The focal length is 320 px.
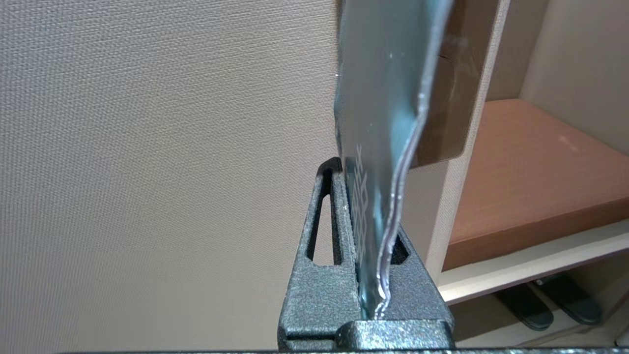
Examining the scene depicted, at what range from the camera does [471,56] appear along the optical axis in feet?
0.55

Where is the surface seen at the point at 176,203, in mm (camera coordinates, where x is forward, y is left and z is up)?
(195, 82, -14)

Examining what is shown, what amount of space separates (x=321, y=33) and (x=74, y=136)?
132 millimetres

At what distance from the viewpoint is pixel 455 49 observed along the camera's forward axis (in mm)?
164

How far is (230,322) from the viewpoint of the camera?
0.28m

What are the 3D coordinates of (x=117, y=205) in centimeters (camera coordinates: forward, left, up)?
(18.5, 11.2, -1.4)

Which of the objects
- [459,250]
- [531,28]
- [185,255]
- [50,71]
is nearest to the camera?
[50,71]

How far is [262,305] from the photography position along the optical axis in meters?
0.28

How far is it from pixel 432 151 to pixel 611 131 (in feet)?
2.71

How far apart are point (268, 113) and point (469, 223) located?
0.52 meters

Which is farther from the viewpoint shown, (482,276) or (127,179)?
(482,276)

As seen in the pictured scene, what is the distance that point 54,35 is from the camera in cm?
13.6

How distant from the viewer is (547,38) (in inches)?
32.98

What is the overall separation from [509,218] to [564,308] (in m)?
0.51

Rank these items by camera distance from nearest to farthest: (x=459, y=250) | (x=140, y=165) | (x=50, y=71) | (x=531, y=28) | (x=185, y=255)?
(x=50, y=71) < (x=140, y=165) < (x=185, y=255) < (x=459, y=250) < (x=531, y=28)

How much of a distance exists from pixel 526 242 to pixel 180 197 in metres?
0.67

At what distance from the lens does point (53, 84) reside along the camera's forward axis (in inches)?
5.70

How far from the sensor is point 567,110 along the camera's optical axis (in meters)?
0.83

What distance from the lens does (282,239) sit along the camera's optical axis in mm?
238

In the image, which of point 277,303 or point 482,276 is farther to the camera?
point 482,276

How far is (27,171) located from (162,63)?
90 millimetres

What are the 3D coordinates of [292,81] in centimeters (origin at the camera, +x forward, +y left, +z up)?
(17.2, 1.1, 5.3)

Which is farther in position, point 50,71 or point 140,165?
point 140,165
